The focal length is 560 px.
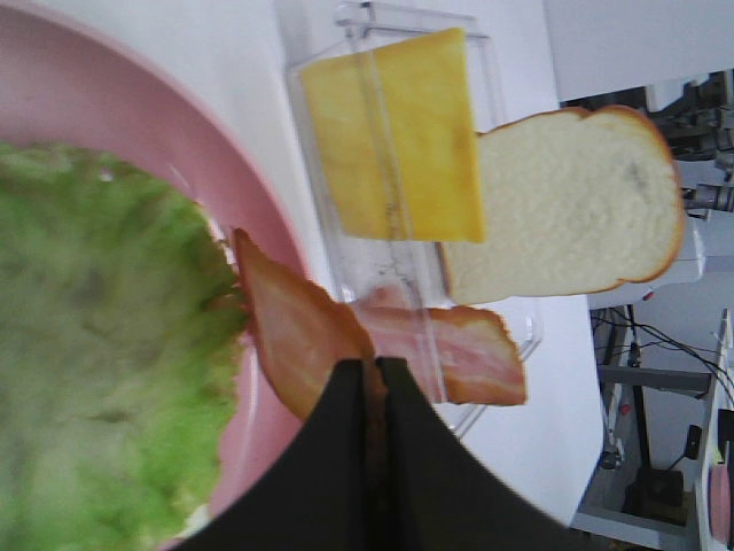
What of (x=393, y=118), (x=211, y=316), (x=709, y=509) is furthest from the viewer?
(x=709, y=509)

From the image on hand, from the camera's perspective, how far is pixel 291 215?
0.26 metres

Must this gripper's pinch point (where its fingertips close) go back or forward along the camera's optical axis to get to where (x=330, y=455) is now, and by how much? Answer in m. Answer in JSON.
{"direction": "back", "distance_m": 0.040}

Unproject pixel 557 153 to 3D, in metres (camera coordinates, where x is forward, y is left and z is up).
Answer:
(0.304, -0.103, 0.052)

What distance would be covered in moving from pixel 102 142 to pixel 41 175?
0.122 ft

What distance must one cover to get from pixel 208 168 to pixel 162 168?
0.01m

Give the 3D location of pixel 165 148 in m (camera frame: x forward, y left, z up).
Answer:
(0.187, 0.065, 0.033)

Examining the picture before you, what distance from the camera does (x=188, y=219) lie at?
0.568 ft

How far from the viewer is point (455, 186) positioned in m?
0.22

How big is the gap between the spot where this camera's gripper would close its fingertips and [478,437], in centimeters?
30.5

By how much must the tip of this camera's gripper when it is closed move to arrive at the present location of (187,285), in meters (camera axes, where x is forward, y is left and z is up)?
(0.049, 0.053, 0.021)

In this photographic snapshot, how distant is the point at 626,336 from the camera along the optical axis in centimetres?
356.1

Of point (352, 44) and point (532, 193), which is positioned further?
point (532, 193)

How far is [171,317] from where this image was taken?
166mm

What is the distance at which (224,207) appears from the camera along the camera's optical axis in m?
0.20

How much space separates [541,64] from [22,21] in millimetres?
498

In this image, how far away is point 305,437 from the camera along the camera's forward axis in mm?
86

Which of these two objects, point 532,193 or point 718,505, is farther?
point 718,505

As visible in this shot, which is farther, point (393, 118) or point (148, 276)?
point (393, 118)

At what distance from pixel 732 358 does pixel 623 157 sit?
232.7 cm

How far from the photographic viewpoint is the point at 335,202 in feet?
0.87

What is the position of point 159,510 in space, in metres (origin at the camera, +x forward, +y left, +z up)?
(0.166, 0.060, -0.075)

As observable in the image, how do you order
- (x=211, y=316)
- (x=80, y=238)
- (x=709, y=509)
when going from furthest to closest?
(x=709, y=509), (x=211, y=316), (x=80, y=238)

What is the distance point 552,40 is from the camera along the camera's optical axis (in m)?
0.58

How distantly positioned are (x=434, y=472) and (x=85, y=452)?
4.42 inches

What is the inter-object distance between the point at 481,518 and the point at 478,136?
27.9 centimetres

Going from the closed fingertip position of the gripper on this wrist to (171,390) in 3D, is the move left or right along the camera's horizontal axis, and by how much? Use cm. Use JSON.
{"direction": "left", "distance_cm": 5.7}
